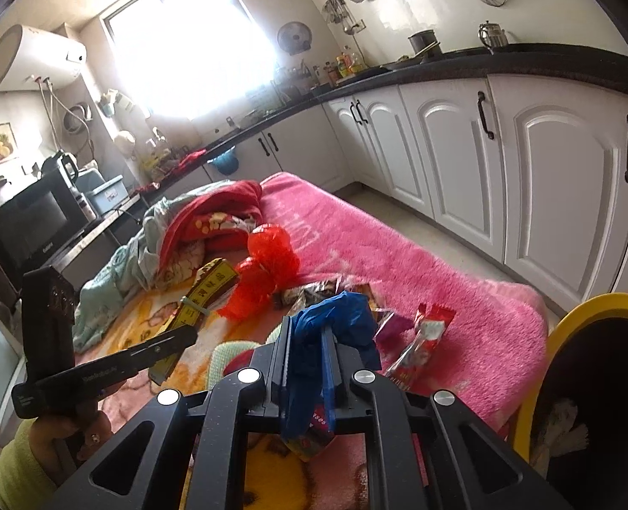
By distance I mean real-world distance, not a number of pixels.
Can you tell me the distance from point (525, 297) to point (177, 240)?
0.54m

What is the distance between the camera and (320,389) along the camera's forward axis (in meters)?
0.11

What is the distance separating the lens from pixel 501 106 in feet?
1.36

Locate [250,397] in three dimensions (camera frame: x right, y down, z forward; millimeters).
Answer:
(-20, 45, 71)

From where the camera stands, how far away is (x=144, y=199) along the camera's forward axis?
1358 millimetres

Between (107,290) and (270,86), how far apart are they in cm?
191.8

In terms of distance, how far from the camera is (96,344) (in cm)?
43.2

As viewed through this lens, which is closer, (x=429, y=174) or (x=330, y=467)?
(x=330, y=467)

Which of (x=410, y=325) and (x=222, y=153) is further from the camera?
(x=222, y=153)

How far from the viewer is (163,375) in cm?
17.5

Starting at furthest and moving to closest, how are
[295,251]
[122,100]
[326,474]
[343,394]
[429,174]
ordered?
[122,100]
[429,174]
[295,251]
[326,474]
[343,394]

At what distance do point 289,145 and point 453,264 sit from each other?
1169 mm

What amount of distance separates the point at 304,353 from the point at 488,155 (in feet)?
2.38

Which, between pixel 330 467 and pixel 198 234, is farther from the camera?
pixel 198 234

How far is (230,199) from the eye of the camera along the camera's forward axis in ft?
1.54

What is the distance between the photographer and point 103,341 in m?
0.43

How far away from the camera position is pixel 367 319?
0.13m

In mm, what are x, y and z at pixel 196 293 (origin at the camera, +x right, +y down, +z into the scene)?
(-102, 34, 210)

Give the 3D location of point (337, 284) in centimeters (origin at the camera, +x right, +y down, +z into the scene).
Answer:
(2.6, 3.2, 28.1)

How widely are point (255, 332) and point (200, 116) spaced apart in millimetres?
2096

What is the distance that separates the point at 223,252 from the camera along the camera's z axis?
1.585 feet

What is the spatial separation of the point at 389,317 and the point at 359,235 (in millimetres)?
174

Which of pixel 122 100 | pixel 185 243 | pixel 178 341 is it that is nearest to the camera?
pixel 178 341
